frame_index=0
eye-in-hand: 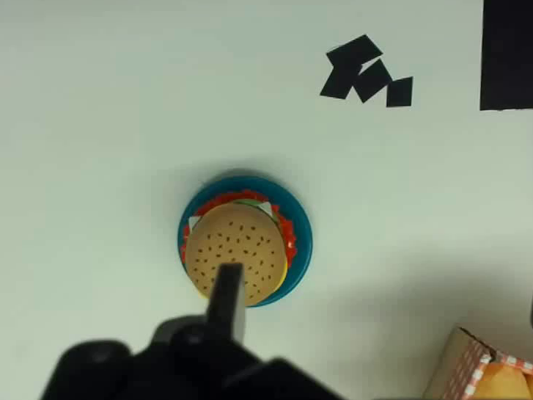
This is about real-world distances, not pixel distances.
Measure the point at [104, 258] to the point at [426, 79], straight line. 11.0 in
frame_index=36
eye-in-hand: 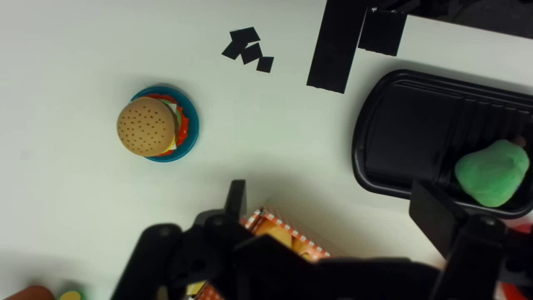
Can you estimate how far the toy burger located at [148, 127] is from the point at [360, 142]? 9.9 in
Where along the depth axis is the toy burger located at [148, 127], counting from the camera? 13.7 in
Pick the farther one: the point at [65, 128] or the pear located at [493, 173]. the point at [65, 128]
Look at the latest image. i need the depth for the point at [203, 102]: 16.0 in
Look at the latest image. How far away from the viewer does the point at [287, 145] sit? 16.4 in
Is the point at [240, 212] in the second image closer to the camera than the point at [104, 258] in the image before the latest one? yes
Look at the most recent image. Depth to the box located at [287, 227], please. 13.0 in
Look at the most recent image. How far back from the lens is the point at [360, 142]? 14.9 in
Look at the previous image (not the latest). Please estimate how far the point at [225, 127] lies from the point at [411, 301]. 7.7 in
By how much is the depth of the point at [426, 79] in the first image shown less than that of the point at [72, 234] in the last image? 2.6 in
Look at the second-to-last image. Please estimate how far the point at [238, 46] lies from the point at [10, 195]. 8.1 in
